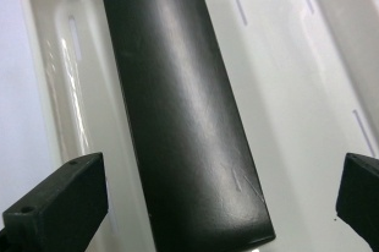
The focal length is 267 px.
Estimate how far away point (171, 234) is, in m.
0.10
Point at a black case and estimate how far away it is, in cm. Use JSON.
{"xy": [185, 123], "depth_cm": 11.3}
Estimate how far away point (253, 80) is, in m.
0.18
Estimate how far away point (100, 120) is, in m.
0.17
